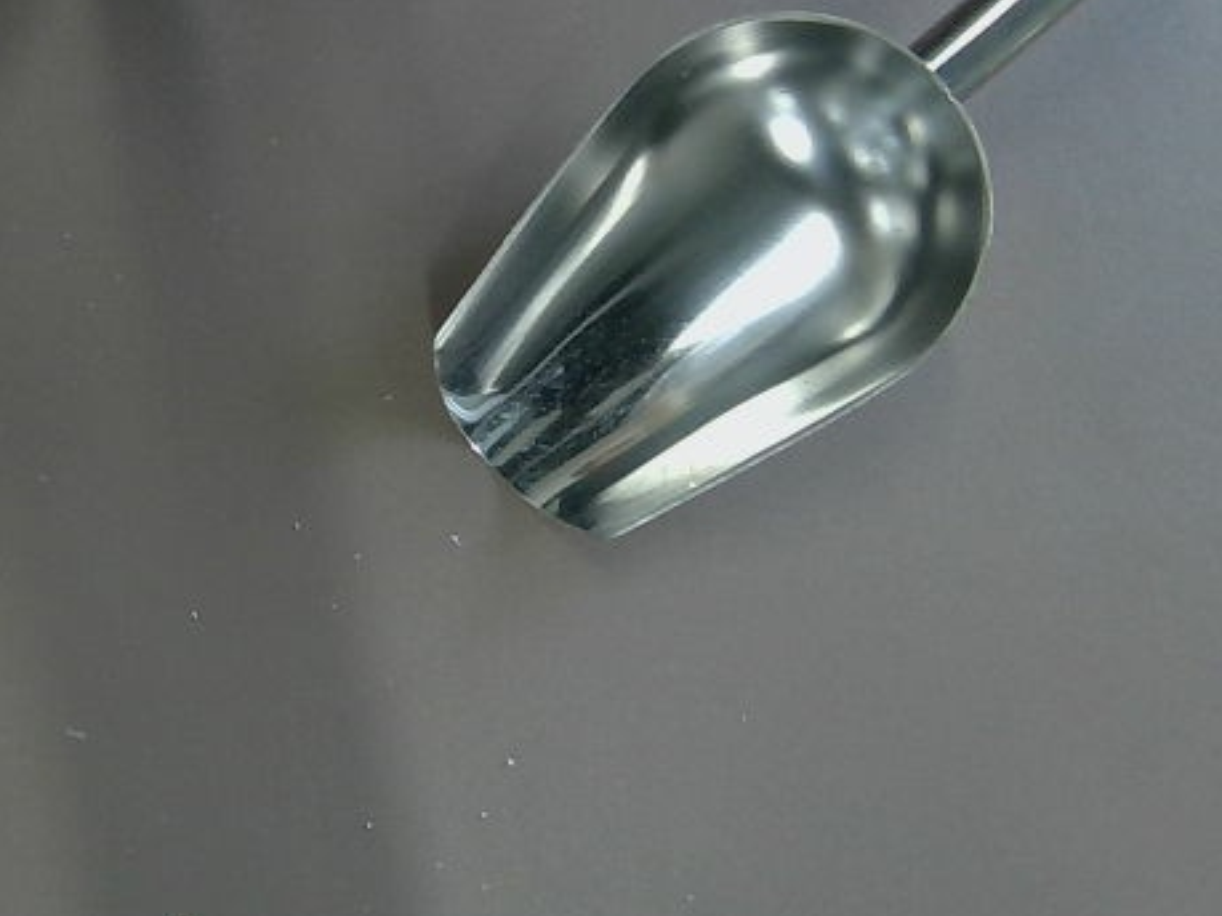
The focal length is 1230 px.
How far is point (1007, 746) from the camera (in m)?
0.33
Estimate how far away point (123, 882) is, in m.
0.34
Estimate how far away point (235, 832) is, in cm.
33.8
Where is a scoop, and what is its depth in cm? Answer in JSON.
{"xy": [728, 278], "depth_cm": 31.1}
